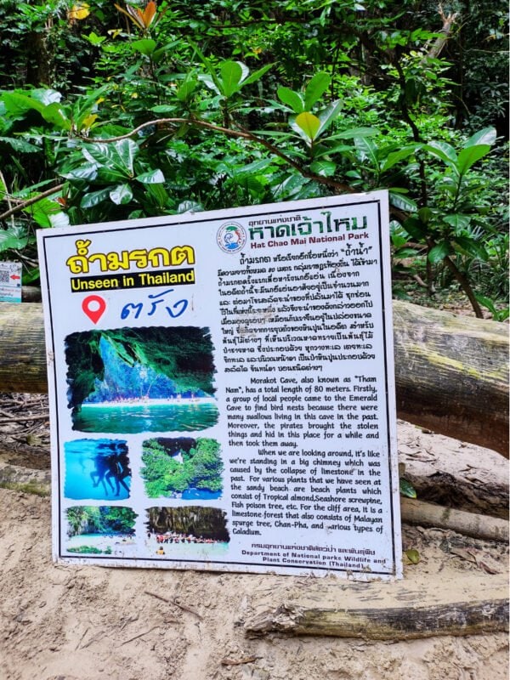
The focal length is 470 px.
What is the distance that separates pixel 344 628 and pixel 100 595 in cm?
73

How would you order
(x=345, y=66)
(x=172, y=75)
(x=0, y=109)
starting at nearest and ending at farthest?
(x=172, y=75)
(x=0, y=109)
(x=345, y=66)

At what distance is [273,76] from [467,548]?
5.63 m

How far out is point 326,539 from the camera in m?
1.31

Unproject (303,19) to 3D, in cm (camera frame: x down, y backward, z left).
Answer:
(-175, -254, -26)

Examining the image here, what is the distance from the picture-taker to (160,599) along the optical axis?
4.53 feet

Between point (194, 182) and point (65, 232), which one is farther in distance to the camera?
point (194, 182)

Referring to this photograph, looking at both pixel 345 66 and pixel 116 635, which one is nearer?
pixel 116 635

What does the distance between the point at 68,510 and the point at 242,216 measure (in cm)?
108

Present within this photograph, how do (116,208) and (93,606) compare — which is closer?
(93,606)

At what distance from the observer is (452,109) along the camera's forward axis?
8977mm

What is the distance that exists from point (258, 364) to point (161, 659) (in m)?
0.85

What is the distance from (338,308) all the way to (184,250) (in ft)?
1.59

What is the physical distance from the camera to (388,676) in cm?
114

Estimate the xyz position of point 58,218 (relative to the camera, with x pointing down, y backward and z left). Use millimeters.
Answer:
(-482, -1841, 778)

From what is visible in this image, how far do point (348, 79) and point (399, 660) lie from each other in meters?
4.56

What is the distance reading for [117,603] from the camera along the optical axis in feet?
4.58

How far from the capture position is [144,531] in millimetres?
1449

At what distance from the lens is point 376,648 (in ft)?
3.92

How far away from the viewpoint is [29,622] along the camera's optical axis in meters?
1.40

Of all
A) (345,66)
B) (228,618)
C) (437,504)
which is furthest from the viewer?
(345,66)

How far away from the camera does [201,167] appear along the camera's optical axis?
2.07m

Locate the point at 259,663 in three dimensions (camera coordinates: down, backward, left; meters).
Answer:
(0.84, -1.21, -0.01)
